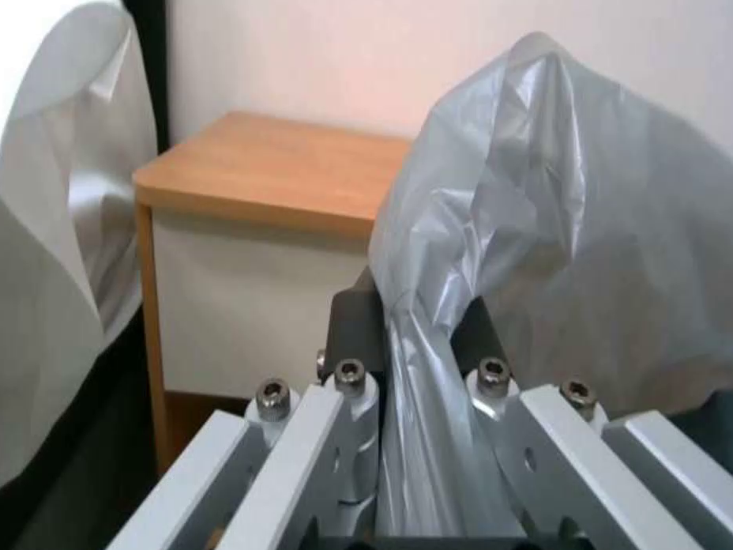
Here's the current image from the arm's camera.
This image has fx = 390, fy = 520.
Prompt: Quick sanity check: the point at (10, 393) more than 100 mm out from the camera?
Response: yep

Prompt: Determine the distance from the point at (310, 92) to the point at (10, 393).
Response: ~503 mm

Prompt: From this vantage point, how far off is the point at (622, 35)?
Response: ~599 mm

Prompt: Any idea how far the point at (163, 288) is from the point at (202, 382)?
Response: ~80 mm

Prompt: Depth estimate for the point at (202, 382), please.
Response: ~372 mm

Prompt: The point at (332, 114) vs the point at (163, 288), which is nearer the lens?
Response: the point at (163, 288)

